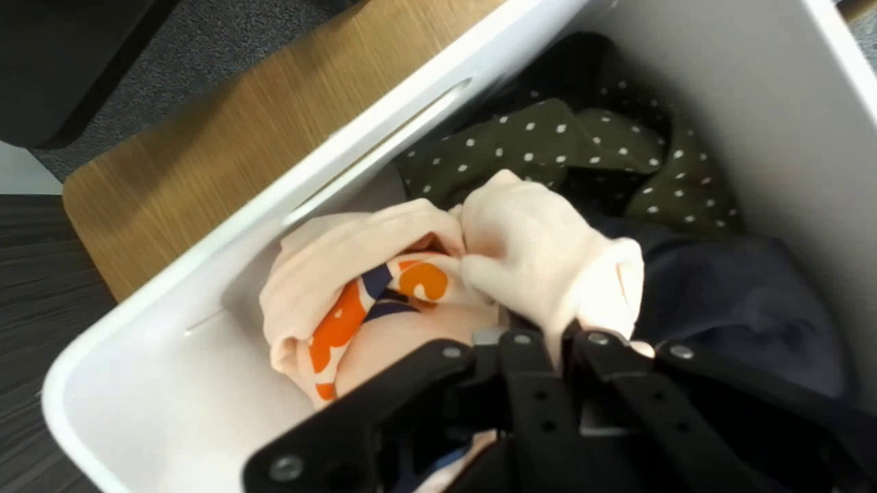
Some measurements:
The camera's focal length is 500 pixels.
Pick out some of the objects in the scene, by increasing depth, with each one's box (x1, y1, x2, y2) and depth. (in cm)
dark navy cloth: [584, 211, 852, 397], 22.4 cm
white plastic bin: [42, 0, 877, 493], 22.5 cm
green polka dot cloth: [395, 58, 743, 236], 24.2 cm

